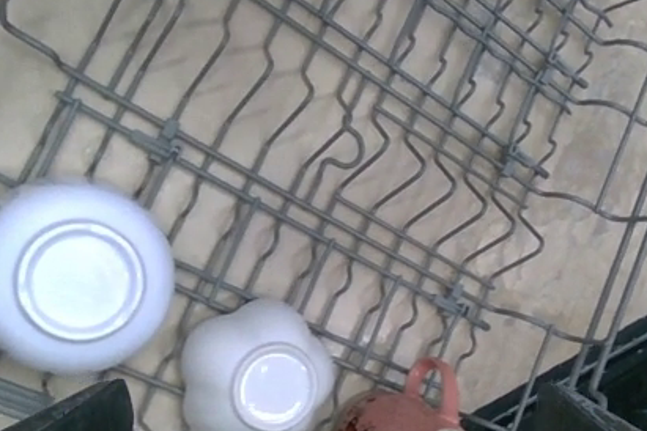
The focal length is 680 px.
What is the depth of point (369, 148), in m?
0.474
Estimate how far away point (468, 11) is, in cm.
50.6
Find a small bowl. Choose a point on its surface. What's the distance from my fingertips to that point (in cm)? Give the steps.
Where the fingertips would meet: at (331, 394), depth ≈ 14.8 cm
Small bowl: at (65, 269), depth ≈ 33.0 cm
Forward = object depth − fingertip depth = 33.0 − 14.8 = 18.2 cm
Right of the fingertips ≈ -13.9 cm
Down from the fingertips ≈ -3.0 cm
Total distance = √(forward² + right² + down²) = √(18.2² + (-13.9)² + (-3.0)²) = 23.1 cm
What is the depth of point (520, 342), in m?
0.547
